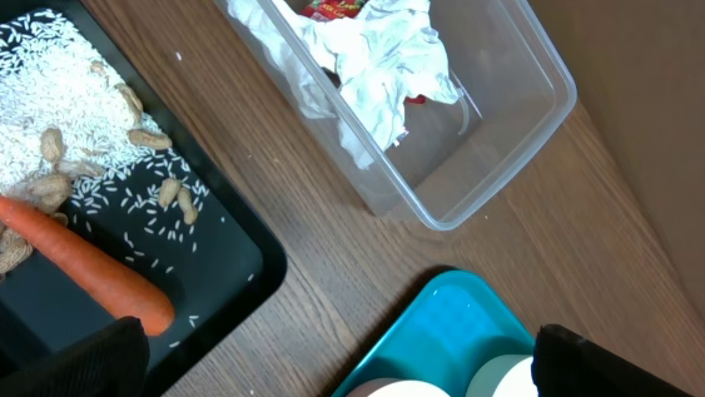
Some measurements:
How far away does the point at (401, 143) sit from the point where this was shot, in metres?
The point at (401, 143) sits about 0.384 m away.
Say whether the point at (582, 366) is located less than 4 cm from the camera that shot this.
nope
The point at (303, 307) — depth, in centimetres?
I'd estimate 33.6 cm.
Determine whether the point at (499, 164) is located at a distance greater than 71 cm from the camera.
nope
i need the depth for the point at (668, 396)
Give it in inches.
About 2.5 in from the camera.
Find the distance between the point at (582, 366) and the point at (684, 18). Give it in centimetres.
They're about 42.6 cm apart.
